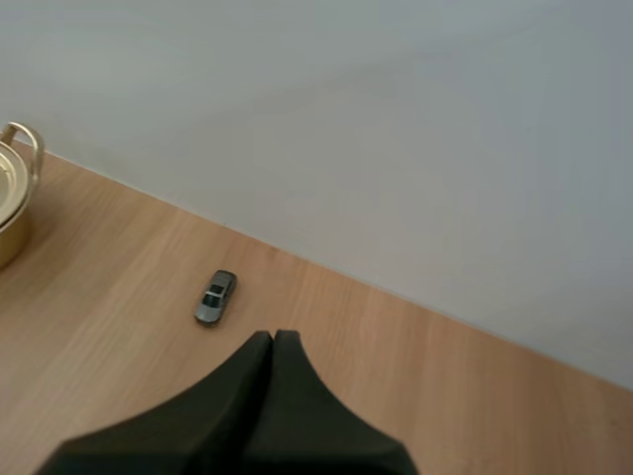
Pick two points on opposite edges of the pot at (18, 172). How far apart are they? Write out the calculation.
Physical span ~ 13.0 cm
Edges: (21, 125), (21, 249)
Apparent span = 249 - 125 = 124 px
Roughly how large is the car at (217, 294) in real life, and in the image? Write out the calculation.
Physical span ~ 6.3 cm
Edges: (203, 325), (229, 272)
Apparent span = sqrt((229 - 203)**2 + (325 - 272)**2) = 59 px
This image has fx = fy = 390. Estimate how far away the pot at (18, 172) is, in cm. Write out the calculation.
Distance = focal length * physical span / apparent span = 390 * 13.0 / 124 = 40.9 cm
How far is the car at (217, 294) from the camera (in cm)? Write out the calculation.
Distance = focal length * physical span / apparent span = 390 * 6.3 / 59 = 41.6 cm
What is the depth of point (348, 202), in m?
0.401
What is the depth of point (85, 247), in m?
0.430
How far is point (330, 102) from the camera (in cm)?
32.4
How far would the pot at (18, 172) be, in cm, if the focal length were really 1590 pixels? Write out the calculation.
Distance = focal length * physical span / apparent span = 1590 * 13.0 / 124 = 166.7 cm
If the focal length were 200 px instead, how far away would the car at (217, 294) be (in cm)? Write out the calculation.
Distance = focal length * physical span / apparent span = 200 * 6.3 / 59 = 21.4 cm
